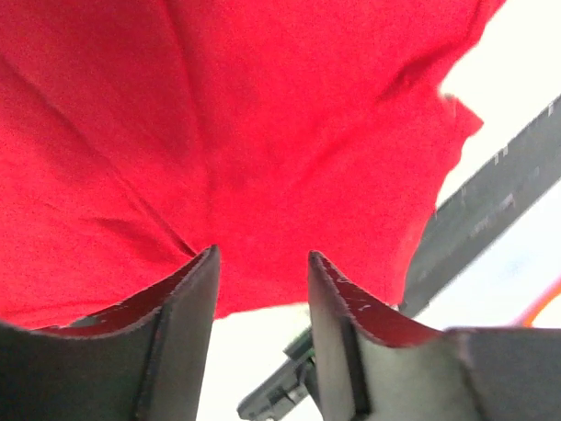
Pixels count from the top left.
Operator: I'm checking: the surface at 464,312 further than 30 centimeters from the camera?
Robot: yes
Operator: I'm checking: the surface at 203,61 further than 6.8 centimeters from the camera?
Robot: yes
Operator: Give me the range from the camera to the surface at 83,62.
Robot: approximately 14.7 centimeters
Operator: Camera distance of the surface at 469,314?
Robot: approximately 48.6 centimeters
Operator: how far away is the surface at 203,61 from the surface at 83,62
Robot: approximately 5.2 centimeters
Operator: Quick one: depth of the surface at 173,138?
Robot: approximately 18.2 centimeters
